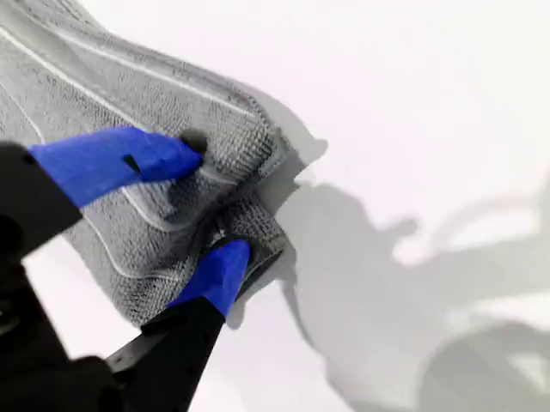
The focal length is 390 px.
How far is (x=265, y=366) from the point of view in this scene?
17.9cm

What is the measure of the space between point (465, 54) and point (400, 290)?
0.08 metres

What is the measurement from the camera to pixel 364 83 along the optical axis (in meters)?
0.12

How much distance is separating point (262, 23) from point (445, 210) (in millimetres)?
88

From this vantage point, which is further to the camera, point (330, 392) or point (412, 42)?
point (330, 392)

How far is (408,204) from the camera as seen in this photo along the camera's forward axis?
0.424 feet

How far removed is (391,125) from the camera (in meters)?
0.12

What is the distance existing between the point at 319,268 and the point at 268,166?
1.76 inches

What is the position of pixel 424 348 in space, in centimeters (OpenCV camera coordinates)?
(5.3, 5.2, 14.2)

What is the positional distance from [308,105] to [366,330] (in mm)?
88

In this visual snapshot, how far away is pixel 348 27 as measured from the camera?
121mm

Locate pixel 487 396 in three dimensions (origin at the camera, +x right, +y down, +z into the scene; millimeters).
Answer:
(73, 67, 136)

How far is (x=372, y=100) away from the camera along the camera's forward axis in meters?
0.12

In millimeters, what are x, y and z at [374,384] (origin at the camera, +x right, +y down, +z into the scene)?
(38, 72, 156)

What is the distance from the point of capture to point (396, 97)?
0.395 ft

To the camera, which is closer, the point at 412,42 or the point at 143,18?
the point at 412,42

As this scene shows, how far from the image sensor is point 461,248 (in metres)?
0.13

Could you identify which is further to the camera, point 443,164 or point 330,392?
point 330,392

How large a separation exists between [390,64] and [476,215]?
2.10 inches

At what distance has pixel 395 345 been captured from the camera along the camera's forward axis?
0.15 metres

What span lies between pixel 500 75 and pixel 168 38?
0.12 metres
